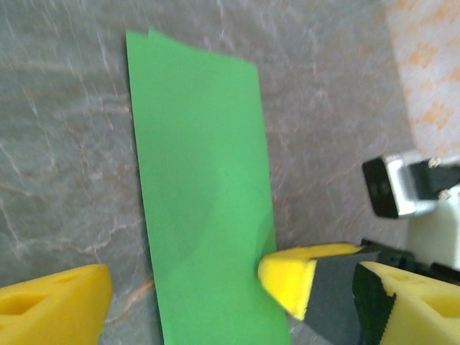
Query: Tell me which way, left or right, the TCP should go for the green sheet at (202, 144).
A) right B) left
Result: B
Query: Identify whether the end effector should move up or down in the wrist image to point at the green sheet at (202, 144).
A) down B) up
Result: B
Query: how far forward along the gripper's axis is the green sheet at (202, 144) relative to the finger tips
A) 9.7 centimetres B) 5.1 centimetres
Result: A
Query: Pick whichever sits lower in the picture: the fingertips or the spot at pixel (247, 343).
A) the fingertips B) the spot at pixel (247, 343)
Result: B
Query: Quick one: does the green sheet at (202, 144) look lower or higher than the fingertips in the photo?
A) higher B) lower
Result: A
